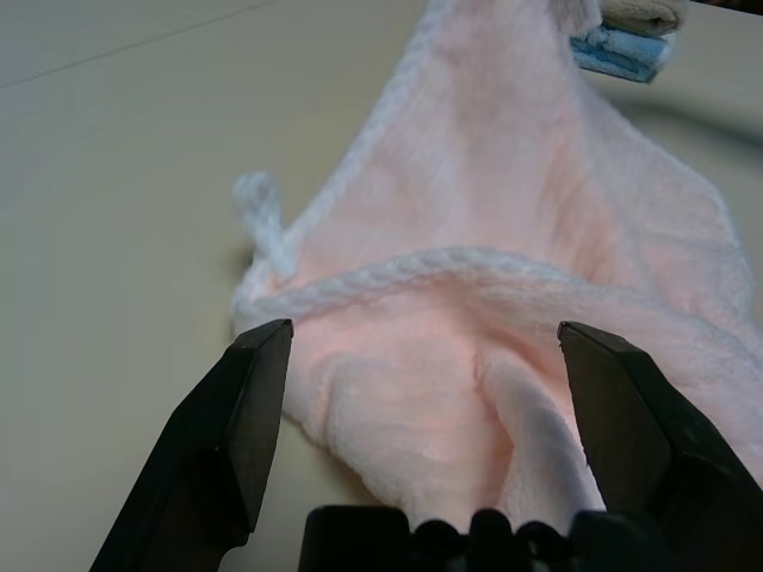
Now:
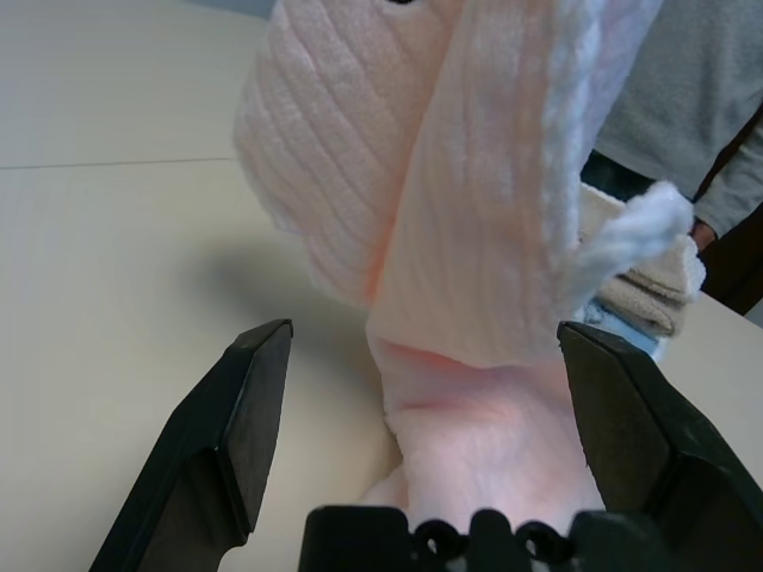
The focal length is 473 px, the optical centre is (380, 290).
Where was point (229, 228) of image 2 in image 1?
[267, 53]
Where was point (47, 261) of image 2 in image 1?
[146, 103]
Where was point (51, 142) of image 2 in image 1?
[90, 29]
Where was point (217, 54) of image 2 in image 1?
out of view
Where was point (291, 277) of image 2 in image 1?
[335, 73]
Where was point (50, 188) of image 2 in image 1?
[114, 59]
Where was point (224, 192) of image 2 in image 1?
[249, 30]
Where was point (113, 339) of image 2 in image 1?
[224, 135]
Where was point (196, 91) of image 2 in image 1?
out of view
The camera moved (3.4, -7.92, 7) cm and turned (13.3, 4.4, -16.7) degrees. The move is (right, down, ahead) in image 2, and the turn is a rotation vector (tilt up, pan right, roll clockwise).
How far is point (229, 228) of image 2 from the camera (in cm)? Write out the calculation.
Match in image 1: (267, 53)
Lens distortion: small
Corrected for the turn = (267, 53) rotated by (-13.3, -4.4, 16.7) degrees = (293, 149)
Disparity in y = 149 - 228 = -79 px
Pixels from centre = 149 - 290 = -141 px
Depth = (focal length * move down - pixels from centre * move ahead) / disparity = (473 * (-7.92) - (-141) * 7) / (-79) = (-3746.16 - (-987)) / (-79) = -2759.16 / (-79) = 34.9 cm
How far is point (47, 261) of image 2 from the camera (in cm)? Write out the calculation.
Match in image 1: (146, 103)
Lens distortion: small
Corrected for the turn = (146, 103) rotated by (-13.3, -4.4, 16.7) degrees = (166, 155)
Disparity in x = 166 - 47 = 119 px
Pixels from centre = 166 - 380 = -214 px
Depth = (focal length * move right - pixels from centre * move ahead) / disparity = (473 * 3.4 - (-214) * 7) / 119 = (1608.2 - (-1498)) / 119 = 3106.2 / 119 = 26.1 cm
